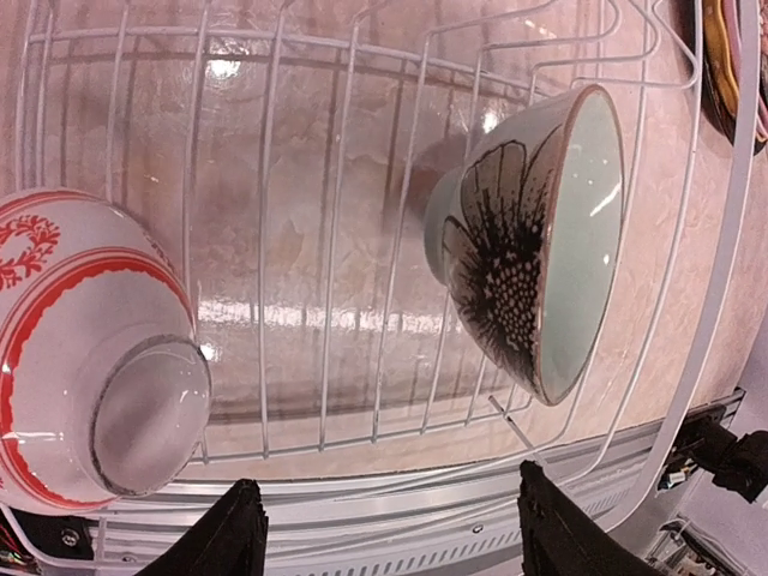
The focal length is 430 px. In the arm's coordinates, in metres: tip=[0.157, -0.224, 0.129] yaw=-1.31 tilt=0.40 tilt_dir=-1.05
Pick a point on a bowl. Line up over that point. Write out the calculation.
Bowl: at (105, 378)
Spot straight below the gripper: (290, 313)
Gap right in the image ~ -0.062 m
Gap up in the image ~ 0.032 m, ignoring height (the point only appears below the landing spot because of the viewpoint)
Image right, in the arm's axes = (cos(yaw), sin(yaw)) = (cos(-1.31), sin(-1.31)) = (0.258, -0.966)
Image up, in the arm's axes = (-sin(yaw), cos(yaw)) = (0.966, 0.258)
Move = gap right * image right + gap up * image up = -0.062 * (0.258, -0.966) + 0.032 * (0.966, 0.258) = (0.015, 0.068) m
Target = tip + move = (0.157, -0.224) + (0.015, 0.068) = (0.172, -0.156) m
Distance to move = sqrt(0.015**2 + 0.068**2) = 0.070 m
Already lined up (within 0.02 m)? 0.070 >= 0.02, so no
